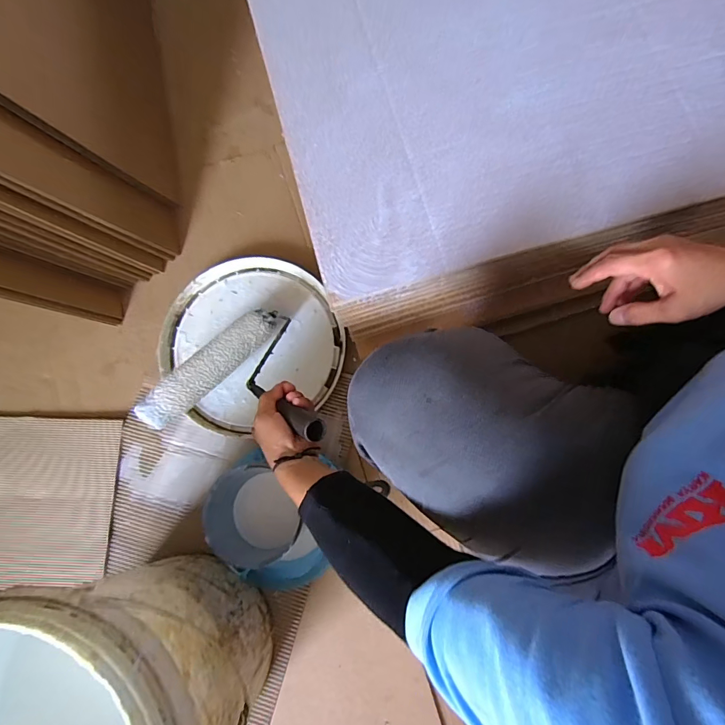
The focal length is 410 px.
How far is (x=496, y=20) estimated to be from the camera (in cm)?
58.8

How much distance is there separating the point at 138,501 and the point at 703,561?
74.5cm

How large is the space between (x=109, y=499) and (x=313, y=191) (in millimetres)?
586

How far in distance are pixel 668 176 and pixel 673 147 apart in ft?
0.143

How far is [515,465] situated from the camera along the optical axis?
306mm

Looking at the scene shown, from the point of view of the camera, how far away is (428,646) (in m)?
0.259

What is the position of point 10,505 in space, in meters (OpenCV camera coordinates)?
(-0.572, 0.238, 0.693)

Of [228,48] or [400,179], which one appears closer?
[400,179]

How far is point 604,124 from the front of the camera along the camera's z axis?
0.527m

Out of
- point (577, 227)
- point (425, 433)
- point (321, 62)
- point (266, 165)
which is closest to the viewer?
point (425, 433)

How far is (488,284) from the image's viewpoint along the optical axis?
1.895 ft

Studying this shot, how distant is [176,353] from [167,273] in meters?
0.157

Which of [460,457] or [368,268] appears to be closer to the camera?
[460,457]

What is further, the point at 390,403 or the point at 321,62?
the point at 321,62

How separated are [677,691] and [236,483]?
557 millimetres

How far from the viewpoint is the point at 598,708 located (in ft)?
0.504

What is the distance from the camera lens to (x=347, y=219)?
0.522 m

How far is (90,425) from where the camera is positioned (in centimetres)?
72.2

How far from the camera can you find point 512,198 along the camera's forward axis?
1.670 ft

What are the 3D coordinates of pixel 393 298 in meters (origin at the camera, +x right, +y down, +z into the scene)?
(0.043, -0.082, 0.545)

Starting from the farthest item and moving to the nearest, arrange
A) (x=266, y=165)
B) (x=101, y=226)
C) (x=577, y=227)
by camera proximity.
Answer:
(x=266, y=165)
(x=101, y=226)
(x=577, y=227)

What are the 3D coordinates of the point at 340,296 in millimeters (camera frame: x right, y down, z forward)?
(-25, -77, 500)

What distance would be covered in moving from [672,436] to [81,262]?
31.38 inches
